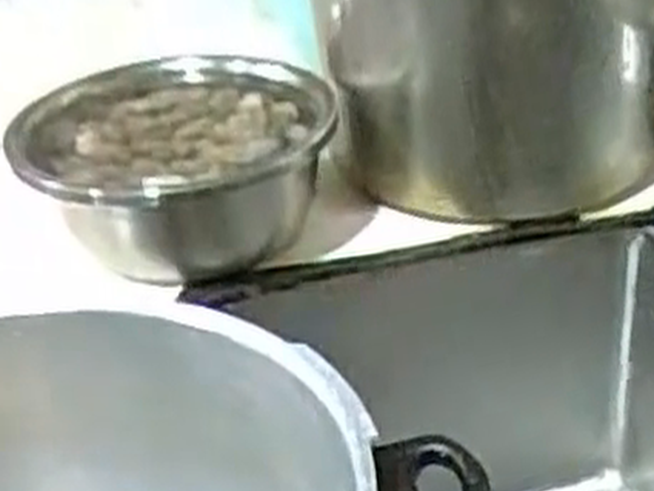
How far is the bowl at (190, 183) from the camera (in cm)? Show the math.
Opposite edges: (3, 135), (333, 135)
Real size ≈ 24.9 cm
Size in the image = 333 − 3 = 330 px
Focal length ≈ 1200 px
Depth = focal length × real size ÷ size in the image = 1200 × 24.9 ÷ 330 = 90.5 cm
